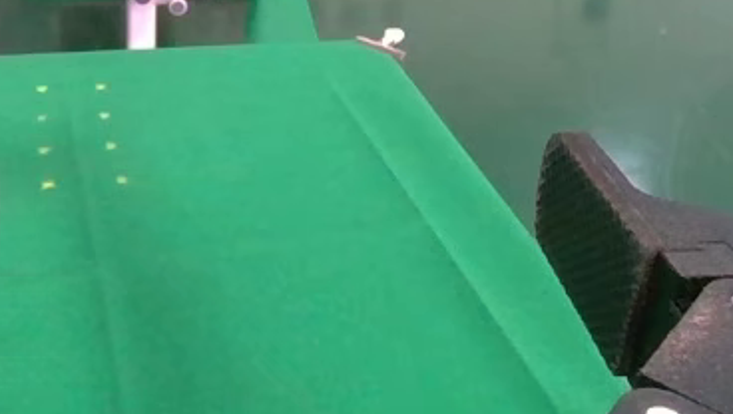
Operator: Hey, which is nearer the camera, the point at [130, 112] or the point at [626, 140]?
Robot: the point at [130, 112]
Operator: Guess how far the point at [184, 96] is from the lens.
Robot: 100.9 cm
Operator: the depth at the point at [544, 92]?
Robot: 232.2 cm
Operator: How far back from the lens is the point at [329, 54]?
Robot: 111.8 cm
Operator: What's the distance to the point at [46, 409] from the camera position?
Robot: 65.8 cm
Operator: What's the distance between the point at [622, 311] and the point at [184, 96]?
Robot: 92.7 cm
